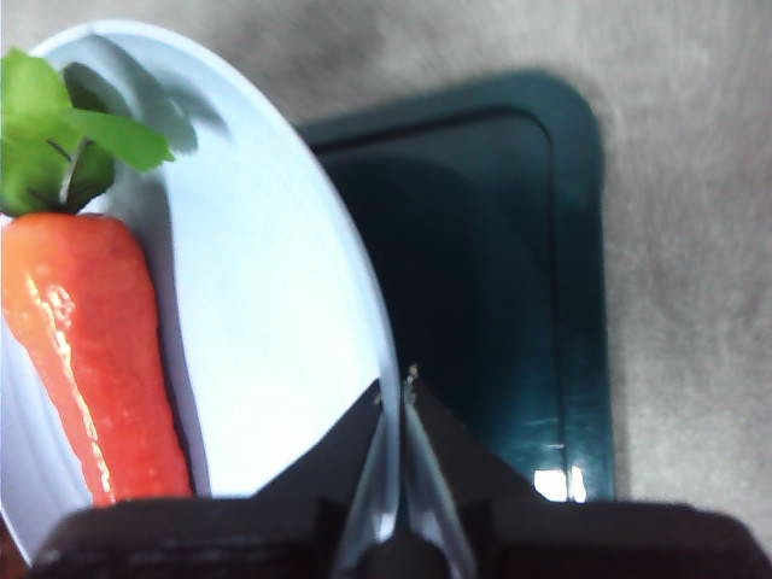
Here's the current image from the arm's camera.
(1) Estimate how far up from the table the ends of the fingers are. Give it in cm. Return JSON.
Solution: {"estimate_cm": 5.4}
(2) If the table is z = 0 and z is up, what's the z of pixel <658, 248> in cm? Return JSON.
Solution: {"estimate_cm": 0.0}
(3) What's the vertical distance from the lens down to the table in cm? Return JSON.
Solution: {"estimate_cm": 16.2}
